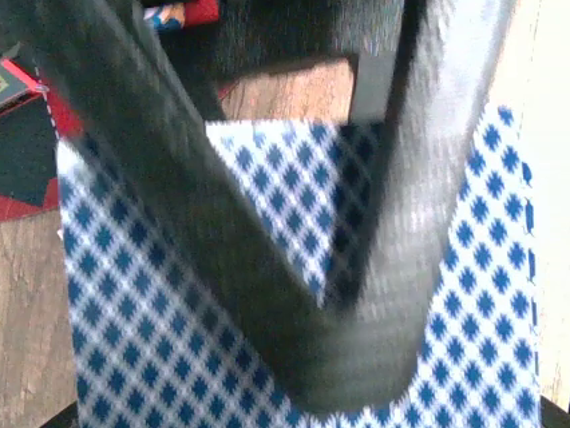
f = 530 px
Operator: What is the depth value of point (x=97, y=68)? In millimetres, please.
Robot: 54 millimeters
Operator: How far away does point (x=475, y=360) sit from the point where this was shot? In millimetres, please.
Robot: 64 millimeters
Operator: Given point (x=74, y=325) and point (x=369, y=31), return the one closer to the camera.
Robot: Point (x=74, y=325)
